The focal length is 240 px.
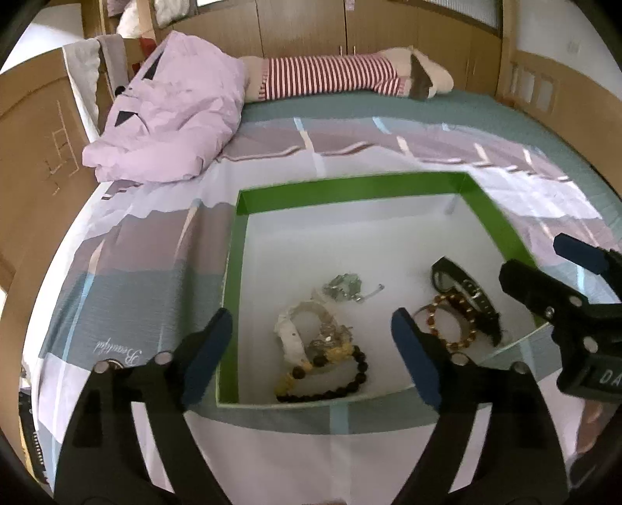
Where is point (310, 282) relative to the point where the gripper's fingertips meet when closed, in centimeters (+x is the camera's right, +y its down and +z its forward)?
(0.0, 0.2, 11.6)

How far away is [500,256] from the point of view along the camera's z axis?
0.202m

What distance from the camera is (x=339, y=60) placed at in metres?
0.710

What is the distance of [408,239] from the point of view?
273mm

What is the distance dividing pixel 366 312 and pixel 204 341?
16.9cm

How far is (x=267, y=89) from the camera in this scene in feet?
2.293

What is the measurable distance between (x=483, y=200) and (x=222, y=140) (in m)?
0.489

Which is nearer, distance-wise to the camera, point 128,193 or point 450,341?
point 450,341

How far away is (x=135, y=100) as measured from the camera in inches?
14.25

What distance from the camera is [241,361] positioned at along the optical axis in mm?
194

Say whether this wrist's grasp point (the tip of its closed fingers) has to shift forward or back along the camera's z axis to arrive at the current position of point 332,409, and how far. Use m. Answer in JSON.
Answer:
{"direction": "forward", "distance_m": 0.032}

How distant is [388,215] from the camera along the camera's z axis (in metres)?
0.285

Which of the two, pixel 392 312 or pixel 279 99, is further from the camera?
pixel 279 99

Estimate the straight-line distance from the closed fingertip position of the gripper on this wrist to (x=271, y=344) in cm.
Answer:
9.9

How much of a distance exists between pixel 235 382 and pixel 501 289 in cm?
28.8

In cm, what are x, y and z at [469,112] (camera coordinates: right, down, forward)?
(61.3, -52.0, 66.3)

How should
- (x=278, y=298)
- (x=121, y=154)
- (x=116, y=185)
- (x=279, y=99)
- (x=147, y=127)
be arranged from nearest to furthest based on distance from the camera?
(x=278, y=298) → (x=121, y=154) → (x=147, y=127) → (x=116, y=185) → (x=279, y=99)

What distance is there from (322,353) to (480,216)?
234 mm

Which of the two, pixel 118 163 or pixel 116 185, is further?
pixel 116 185

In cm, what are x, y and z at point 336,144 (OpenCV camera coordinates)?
(5.0, -20.0, 43.5)

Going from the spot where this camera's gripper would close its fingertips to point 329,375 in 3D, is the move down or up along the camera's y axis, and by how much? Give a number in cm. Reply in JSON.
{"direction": "down", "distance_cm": 7.3}

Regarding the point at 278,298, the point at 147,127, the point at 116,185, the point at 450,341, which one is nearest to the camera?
the point at 450,341

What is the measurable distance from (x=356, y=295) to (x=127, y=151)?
47.3cm

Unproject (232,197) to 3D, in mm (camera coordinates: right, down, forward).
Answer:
(-121, -77, 351)

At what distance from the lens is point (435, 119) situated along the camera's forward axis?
56.8 centimetres

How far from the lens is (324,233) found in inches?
11.31

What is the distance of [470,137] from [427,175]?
0.382 metres
